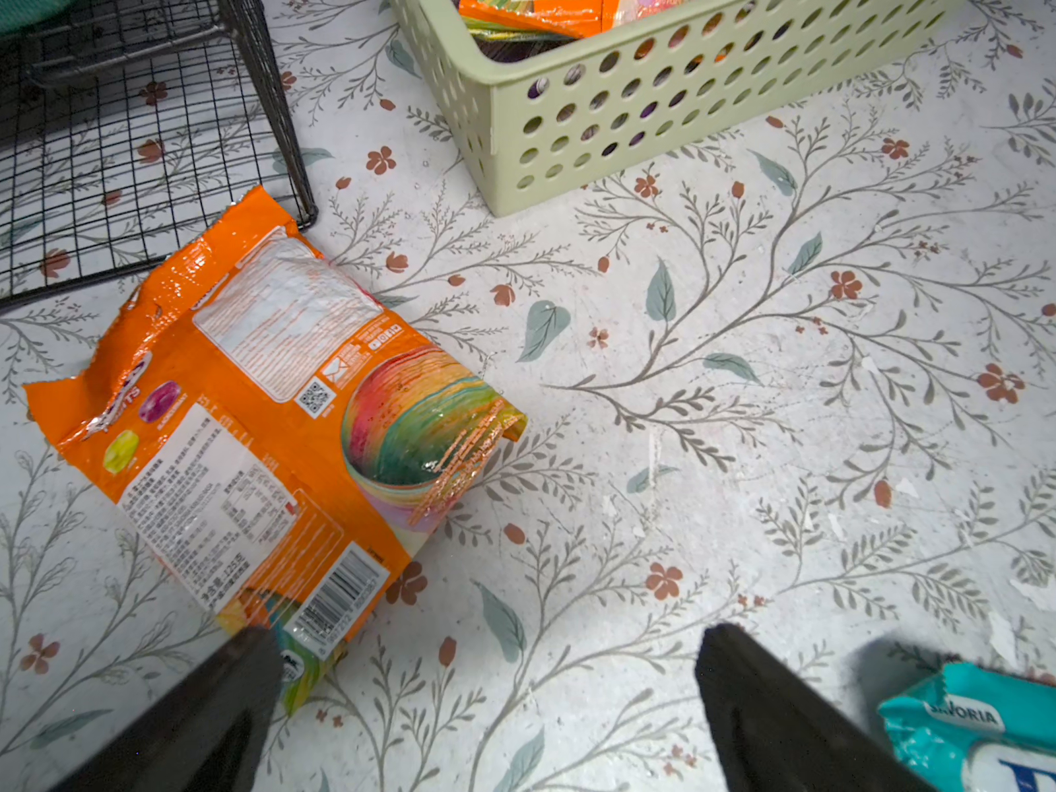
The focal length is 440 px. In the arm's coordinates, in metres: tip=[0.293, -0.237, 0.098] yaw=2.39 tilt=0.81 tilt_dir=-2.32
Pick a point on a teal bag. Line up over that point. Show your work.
Teal bag: pixel (982, 730)
Going straight down, the gripper lands at: (483, 607)
Offset right in the picture ~ 0.171 m
Offset up in the picture ~ -0.036 m
Picture right, in the arm's axes = (cos(yaw), sin(yaw)) = (cos(2.39), sin(2.39)) = (-0.731, 0.683)
Picture up, in the arm's axes = (-sin(yaw), cos(yaw)) = (-0.683, -0.731)
Move = offset right * picture right + offset up * picture up = 0.171 * (-0.731, 0.683) + (-0.036) * (-0.683, -0.731) = (-0.100, 0.143) m
Goal = tip + move = (0.293, -0.237) + (-0.100, 0.143) = (0.193, -0.094) m
Distance to move = sqrt((-0.100)**2 + 0.143**2) = 0.174 m
Lined up to begin with (within 0.02 m)? 0.174 >= 0.02, so no
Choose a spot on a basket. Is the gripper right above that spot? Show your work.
Basket: pixel (573, 113)
Going straight down, the gripper lands at: (483, 607)
Offset right in the picture ~ 0.037 m
Offset up in the picture ~ 0.177 m
Picture right, in the arm's axes = (cos(yaw), sin(yaw)) = (cos(2.39), sin(2.39)) = (-0.731, 0.683)
Picture up, in the arm's axes = (-sin(yaw), cos(yaw)) = (-0.683, -0.731)
Move = offset right * picture right + offset up * picture up = 0.037 * (-0.731, 0.683) + 0.177 * (-0.683, -0.731) = (-0.148, -0.104) m
Goal = tip + move = (0.293, -0.237) + (-0.148, -0.104) = (0.145, -0.341) m
Distance to move = sqrt((-0.148)**2 + (-0.104)**2) = 0.181 m
Lined up (within 0.02 m)? 0.181 >= 0.02, so no
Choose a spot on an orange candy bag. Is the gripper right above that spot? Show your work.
Orange candy bag: pixel (282, 433)
Going straight down, the gripper lands at: (483, 607)
Offset right in the picture ~ -0.076 m
Offset up in the picture ~ 0.059 m
Picture right, in the arm's axes = (cos(yaw), sin(yaw)) = (cos(2.39), sin(2.39)) = (-0.731, 0.683)
Picture up, in the arm's axes = (-sin(yaw), cos(yaw)) = (-0.683, -0.731)
Move = offset right * picture right + offset up * picture up = -0.076 * (-0.731, 0.683) + 0.059 * (-0.683, -0.731) = (0.015, -0.095) m
Goal = tip + move = (0.293, -0.237) + (0.015, -0.095) = (0.308, -0.332) m
Distance to move = sqrt(0.015**2 + (-0.095)**2) = 0.096 m
Lined up (within 0.02 m)? 0.096 >= 0.02, so no
